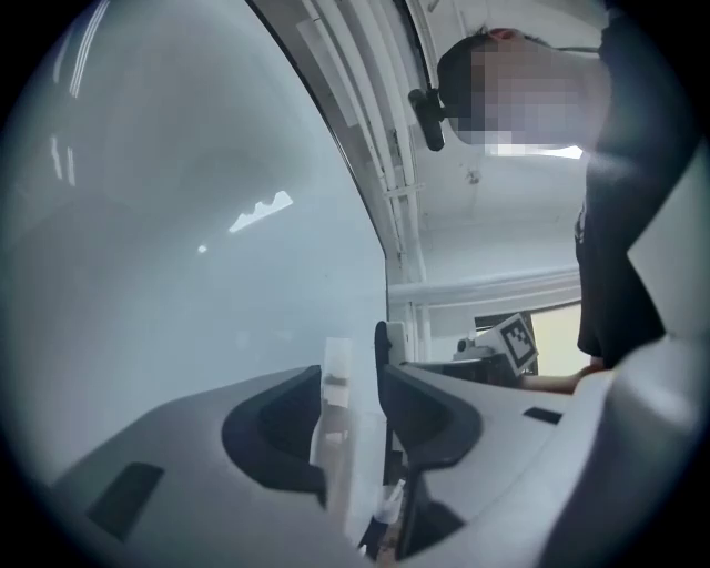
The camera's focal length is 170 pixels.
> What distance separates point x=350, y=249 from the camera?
Approx. 11.1 inches.
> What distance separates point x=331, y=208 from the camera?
Approx. 8.8 inches.
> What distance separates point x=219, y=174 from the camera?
Approx. 2.9 inches.
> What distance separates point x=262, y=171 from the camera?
Approx. 4.2 inches.
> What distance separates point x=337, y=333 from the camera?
Approx. 8.2 inches.
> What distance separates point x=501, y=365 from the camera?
Approx. 5.7 inches.
